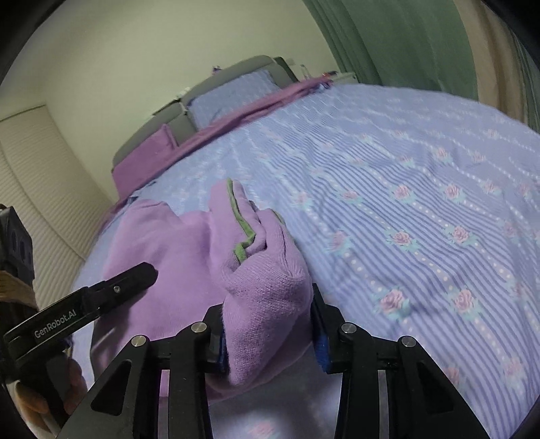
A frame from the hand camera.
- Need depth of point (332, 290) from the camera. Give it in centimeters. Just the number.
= 15.4
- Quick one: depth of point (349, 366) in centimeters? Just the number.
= 5.8
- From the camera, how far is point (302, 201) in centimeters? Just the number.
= 24.6
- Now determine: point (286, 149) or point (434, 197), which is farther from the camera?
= point (286, 149)
